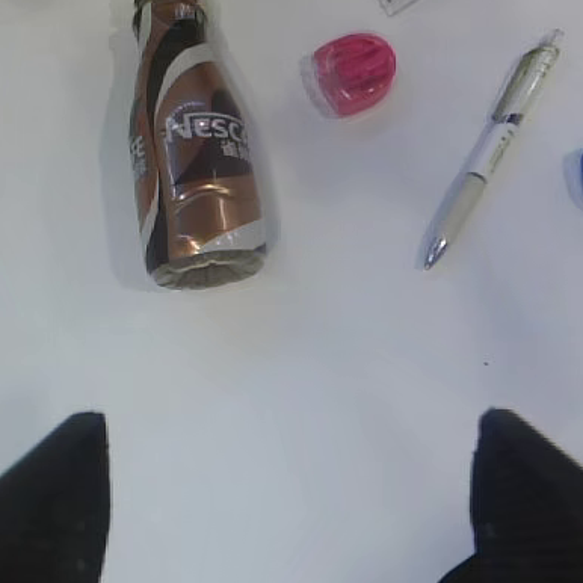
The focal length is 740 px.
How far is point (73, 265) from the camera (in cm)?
38.3
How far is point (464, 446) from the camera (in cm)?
36.4
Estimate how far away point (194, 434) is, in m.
0.37
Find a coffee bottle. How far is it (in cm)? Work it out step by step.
Location: (198, 206)
Edges: (131, 130), (241, 111)
Size in pixels = √((241 - 131)² + (130 - 111)²) = 112 px
Physical size ≈ 5.3 cm
Depth = focal length · physical size / size in pixels = 740 · 5.3 / 112 = 35.0 cm
